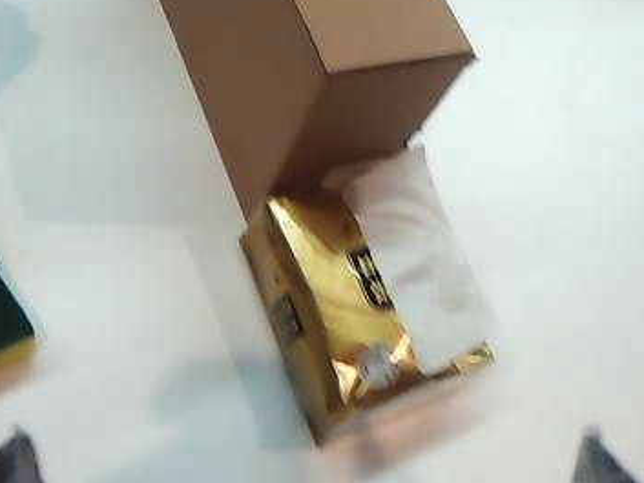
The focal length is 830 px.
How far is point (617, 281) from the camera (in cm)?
62.4
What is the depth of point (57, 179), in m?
0.500
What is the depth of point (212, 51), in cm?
52.6
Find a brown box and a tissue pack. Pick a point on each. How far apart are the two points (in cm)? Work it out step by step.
Brown box: at (322, 41), depth: about 40.3 cm
Tissue pack: at (342, 334), depth: about 44.9 cm
Offset across the image: about 15.5 cm
Depth offset = 44.9 - 40.3 = 4.6 cm
Distance = sqrt(offset across the image^2 + depth offset^2) = sqrt(15.5^2 + 4.6^2) = 16.2 cm
